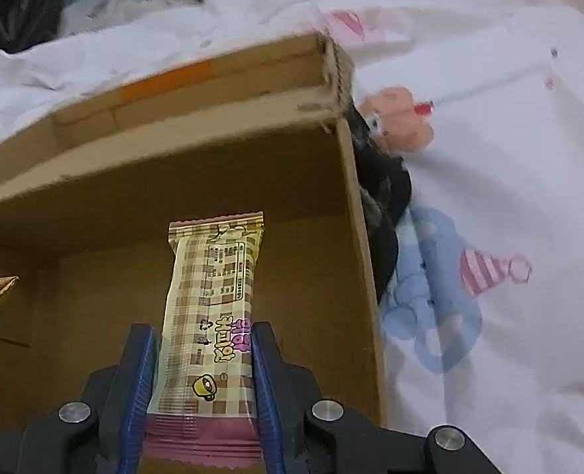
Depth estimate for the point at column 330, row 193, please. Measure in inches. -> 10 inches or so.
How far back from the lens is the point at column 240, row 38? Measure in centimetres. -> 54 centimetres from the camera.
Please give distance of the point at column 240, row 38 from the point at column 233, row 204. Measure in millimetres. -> They're about 388 millimetres apart.
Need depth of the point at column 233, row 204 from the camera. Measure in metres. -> Depth: 0.25 metres.
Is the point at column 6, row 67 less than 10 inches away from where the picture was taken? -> No.
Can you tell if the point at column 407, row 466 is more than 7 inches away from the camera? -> No.
